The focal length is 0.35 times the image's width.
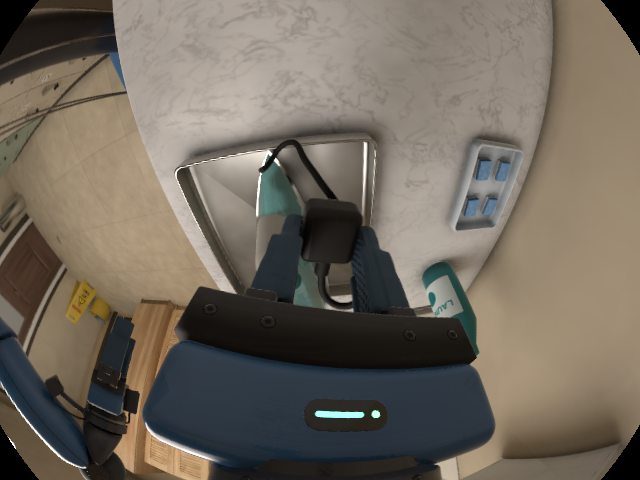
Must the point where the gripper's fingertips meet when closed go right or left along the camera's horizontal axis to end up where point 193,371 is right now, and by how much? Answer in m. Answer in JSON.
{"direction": "left", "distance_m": 0.035}

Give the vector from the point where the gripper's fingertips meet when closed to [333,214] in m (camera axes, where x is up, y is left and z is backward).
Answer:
(0.013, -0.002, 0.027)

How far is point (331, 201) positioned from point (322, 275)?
0.053m

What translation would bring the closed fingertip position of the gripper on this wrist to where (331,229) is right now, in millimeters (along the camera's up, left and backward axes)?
(5, -1, 23)

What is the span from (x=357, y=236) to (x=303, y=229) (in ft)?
0.110

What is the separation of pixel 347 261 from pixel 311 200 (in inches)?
1.82

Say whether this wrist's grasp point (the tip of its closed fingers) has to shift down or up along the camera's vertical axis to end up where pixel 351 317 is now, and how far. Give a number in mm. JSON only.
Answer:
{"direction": "down", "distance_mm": 25}

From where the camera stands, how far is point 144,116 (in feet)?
0.639

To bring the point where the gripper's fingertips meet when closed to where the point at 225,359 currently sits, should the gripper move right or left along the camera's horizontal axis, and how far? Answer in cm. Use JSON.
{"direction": "left", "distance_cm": 2.8}

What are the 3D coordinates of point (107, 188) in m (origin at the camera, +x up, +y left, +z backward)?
(0.376, 1.550, -1.066)

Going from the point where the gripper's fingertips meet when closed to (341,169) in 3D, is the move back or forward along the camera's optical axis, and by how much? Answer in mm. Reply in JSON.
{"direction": "forward", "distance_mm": 120}

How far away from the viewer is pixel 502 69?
0.535 ft

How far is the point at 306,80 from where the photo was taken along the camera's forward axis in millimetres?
199

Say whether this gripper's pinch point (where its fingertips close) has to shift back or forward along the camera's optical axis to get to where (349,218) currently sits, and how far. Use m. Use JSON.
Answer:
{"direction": "back", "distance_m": 0.025}

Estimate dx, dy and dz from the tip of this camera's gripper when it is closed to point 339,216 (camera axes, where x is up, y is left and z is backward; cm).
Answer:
(1.2, -0.6, 2.6)

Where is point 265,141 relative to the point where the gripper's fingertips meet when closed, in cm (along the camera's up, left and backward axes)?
(11.7, 7.1, -9.2)

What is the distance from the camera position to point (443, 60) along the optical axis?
0.569ft

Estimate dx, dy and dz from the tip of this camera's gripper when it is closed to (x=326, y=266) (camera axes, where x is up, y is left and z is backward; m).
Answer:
(-0.020, 0.001, 0.001)

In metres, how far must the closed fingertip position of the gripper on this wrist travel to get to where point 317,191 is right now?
0.155

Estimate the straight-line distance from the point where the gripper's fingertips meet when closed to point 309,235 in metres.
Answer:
0.025
